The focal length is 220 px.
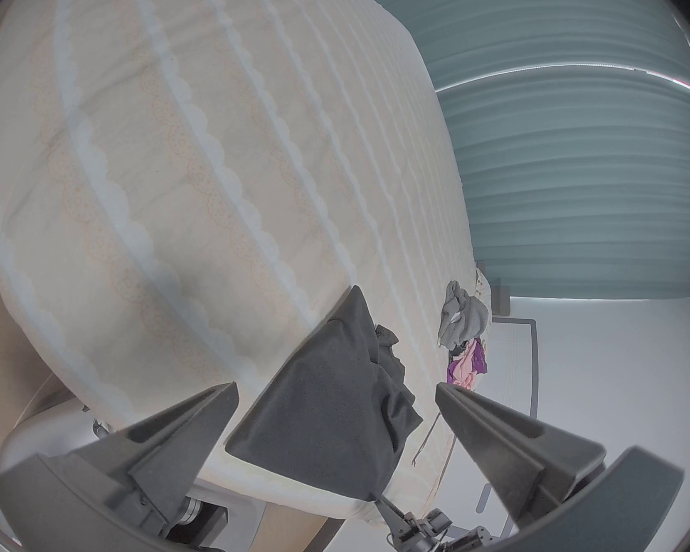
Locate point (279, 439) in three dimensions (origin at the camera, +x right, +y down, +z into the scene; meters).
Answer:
(-0.056, 0.143, 0.154)

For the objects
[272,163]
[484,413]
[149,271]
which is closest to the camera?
[484,413]

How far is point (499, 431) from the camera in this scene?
4.8 cm

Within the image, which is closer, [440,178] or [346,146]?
[346,146]

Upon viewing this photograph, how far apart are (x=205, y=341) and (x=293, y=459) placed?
0.147 m

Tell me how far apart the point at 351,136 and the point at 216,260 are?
9.36 inches

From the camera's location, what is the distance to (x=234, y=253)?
0.145m

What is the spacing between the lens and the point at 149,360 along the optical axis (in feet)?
0.312

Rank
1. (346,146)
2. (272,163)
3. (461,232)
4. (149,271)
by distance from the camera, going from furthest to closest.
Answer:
(461,232)
(346,146)
(272,163)
(149,271)

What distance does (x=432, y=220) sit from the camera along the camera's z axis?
0.532m

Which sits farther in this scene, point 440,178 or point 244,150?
point 440,178

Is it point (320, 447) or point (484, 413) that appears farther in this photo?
point (320, 447)

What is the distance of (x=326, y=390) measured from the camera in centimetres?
19.9

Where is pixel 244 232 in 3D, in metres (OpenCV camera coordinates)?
(-0.075, -0.033, 0.152)

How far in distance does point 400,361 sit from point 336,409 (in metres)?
0.172

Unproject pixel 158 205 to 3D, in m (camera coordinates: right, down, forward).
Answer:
(-0.114, -0.044, 0.103)

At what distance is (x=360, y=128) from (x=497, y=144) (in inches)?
55.78

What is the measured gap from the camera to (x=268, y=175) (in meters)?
0.167

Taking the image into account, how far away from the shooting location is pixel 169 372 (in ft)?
0.342

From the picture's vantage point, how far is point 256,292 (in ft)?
0.522

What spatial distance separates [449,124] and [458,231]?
896 millimetres

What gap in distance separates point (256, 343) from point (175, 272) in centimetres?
8.0

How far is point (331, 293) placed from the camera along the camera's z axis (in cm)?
22.7
